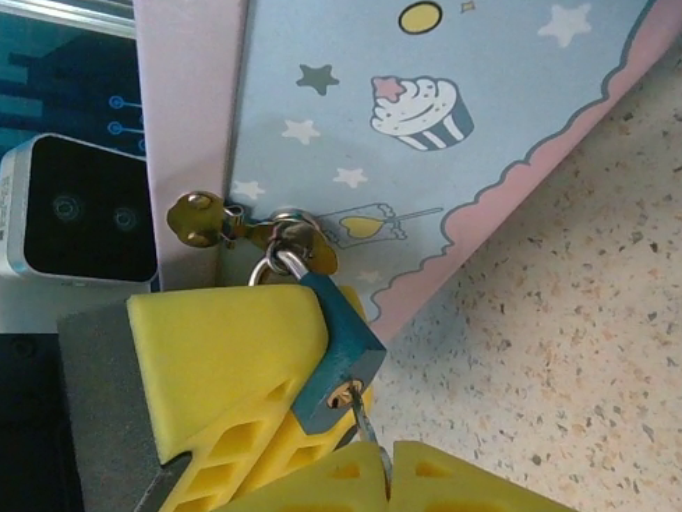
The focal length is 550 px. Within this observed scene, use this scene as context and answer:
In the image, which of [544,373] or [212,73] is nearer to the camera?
[212,73]

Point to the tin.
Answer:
[491,96]

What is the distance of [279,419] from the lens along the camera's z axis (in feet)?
0.364

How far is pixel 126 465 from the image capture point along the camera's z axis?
10.6cm

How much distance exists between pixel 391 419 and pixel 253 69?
0.637 feet

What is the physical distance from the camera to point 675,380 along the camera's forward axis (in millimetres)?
119

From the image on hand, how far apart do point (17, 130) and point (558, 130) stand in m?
0.775

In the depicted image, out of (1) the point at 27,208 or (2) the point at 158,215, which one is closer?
(2) the point at 158,215

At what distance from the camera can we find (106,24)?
2.474 feet

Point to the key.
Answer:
(361, 417)

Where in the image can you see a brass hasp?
[212, 221]

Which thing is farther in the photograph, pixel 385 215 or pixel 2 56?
pixel 2 56

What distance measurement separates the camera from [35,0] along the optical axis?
0.718m

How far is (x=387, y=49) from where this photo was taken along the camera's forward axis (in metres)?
0.079

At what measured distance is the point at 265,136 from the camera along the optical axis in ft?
0.322

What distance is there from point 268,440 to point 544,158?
0.078 metres

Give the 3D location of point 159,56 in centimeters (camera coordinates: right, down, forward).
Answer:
(-2.7, -3.0, 8.3)

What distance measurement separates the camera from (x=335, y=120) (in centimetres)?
9.3

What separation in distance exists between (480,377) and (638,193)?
84 mm

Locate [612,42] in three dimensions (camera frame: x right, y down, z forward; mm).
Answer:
(39, -30, 75)

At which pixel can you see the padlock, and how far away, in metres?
[335, 349], 0.106 metres
